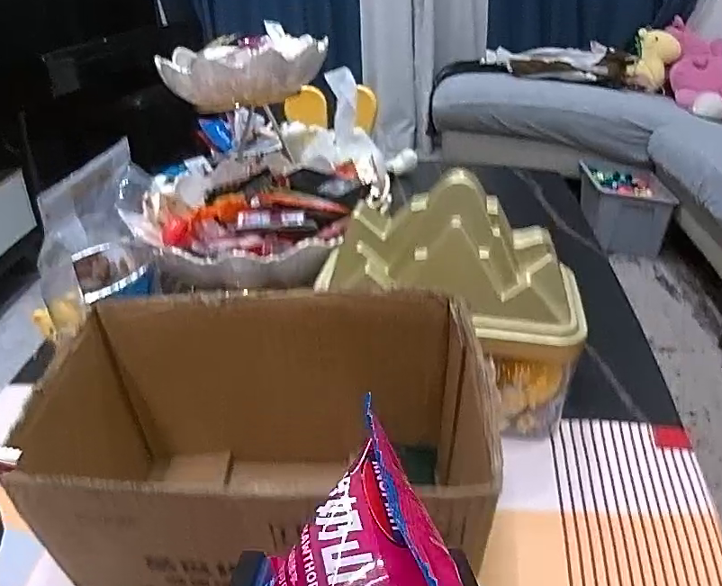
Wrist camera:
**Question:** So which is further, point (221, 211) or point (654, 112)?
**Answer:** point (654, 112)

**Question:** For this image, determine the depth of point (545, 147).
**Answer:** 1.78 meters

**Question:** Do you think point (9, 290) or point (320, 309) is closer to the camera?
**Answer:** point (320, 309)

